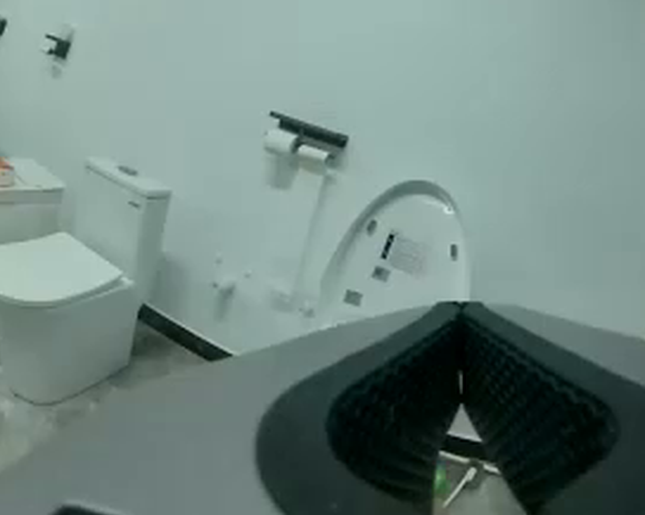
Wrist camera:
**From where this photo was taken, how far away is pixel x=179, y=321? A rough figure will do. Reply in plain English.**
About 168 cm.

**What's the z-distance of pixel x=318, y=411 from the camera? A rough figure will do. Reply in plain English.**
Looks like 7 cm.

**Tell me the distance from the camera to pixel x=378, y=188. A rough figure will do. Reply in plain English.**
Looks like 123 cm.

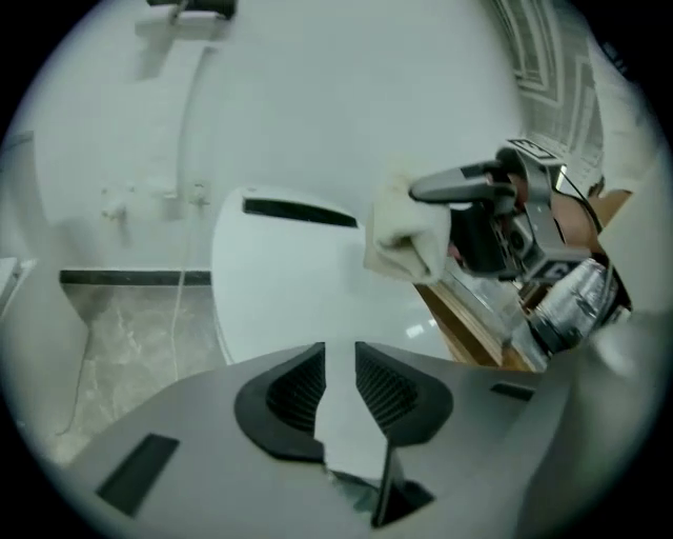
**From where this photo was taken, how far away is pixel x=398, y=139? A rough figure will do. Reply in plain English.**
About 58 cm.

**What's the z-distance of pixel x=342, y=158 from the camera? A rough figure will do. Reply in plain English.**
Looks like 56 cm.

**Tell me the distance from the camera to pixel x=310, y=137. A rough figure will do. Reply in plain English.**
Looks like 46 cm.

